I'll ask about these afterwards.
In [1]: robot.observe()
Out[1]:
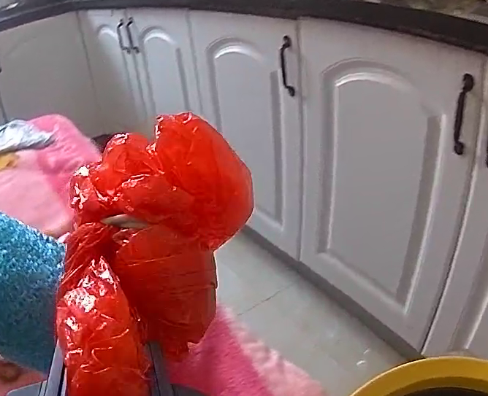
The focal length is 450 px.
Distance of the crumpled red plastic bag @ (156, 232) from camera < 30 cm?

Yes

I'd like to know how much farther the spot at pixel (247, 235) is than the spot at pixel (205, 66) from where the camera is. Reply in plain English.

Close to 23.3 cm.

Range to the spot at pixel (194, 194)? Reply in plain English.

14.0 cm from the camera.

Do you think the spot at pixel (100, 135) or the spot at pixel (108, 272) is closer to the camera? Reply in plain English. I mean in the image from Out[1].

The spot at pixel (108, 272) is nearer.

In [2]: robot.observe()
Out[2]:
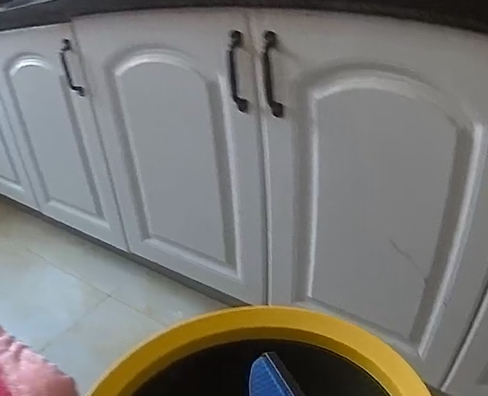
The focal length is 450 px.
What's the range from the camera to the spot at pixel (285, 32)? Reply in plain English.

58.6 cm.

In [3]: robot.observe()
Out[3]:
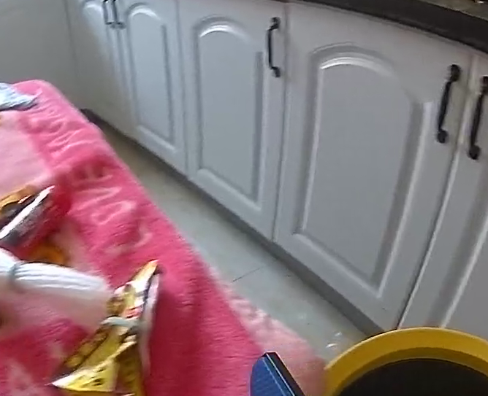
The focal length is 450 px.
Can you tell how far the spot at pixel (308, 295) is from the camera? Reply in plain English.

Somewhere near 112.2 cm.

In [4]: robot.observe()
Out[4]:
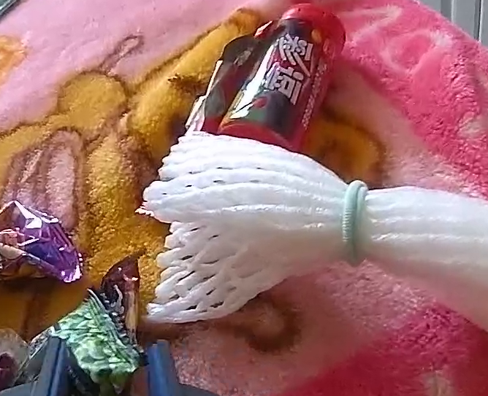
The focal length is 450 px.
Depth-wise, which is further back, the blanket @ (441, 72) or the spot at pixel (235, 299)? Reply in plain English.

Farther: the blanket @ (441, 72)

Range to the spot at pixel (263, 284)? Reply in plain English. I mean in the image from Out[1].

Maybe 120.8 cm.

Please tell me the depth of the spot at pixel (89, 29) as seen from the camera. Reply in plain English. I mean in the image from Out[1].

Estimated at 166.8 cm.

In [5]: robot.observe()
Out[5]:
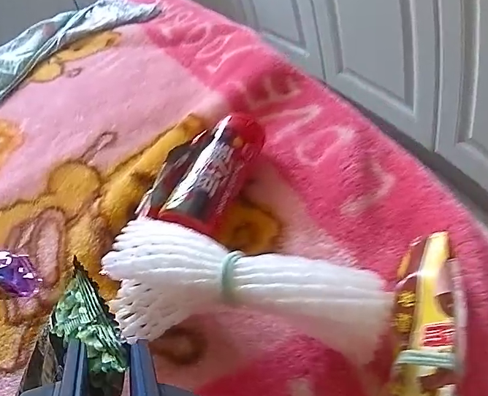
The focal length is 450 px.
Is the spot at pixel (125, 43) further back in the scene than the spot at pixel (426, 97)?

No

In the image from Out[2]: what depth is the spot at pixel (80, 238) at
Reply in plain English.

Roughly 132.0 cm from the viewpoint.

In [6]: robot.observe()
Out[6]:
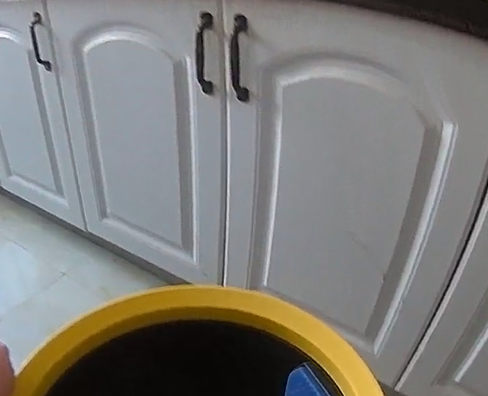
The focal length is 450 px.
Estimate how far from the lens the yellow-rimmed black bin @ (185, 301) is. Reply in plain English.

Its depth is about 35.3 cm.

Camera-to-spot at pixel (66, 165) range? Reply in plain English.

I'd estimate 98.3 cm.

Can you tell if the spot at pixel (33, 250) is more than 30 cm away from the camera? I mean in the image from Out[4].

No

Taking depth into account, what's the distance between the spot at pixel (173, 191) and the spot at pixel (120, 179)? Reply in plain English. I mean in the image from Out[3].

approx 103.4 cm

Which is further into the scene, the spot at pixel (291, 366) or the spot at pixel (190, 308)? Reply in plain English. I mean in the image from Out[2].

Farther: the spot at pixel (190, 308)

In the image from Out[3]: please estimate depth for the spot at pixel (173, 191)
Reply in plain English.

It's about 149.6 cm away.

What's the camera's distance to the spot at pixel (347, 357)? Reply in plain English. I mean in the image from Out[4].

13.2 cm or so.

